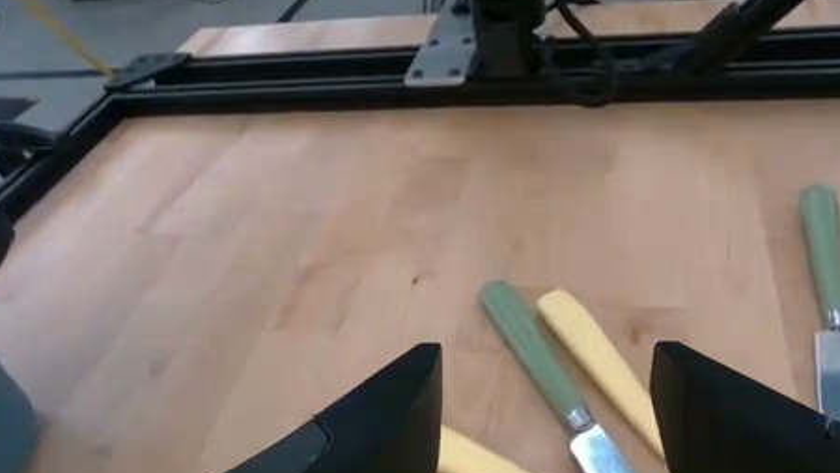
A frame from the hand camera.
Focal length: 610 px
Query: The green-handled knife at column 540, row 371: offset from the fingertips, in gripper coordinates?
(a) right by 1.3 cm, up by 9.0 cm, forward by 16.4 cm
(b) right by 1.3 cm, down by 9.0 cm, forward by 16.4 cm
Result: (b)
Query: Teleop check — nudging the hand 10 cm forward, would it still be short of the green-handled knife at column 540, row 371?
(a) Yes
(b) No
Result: (a)
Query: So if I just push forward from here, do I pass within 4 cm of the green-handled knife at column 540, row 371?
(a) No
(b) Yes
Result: (a)
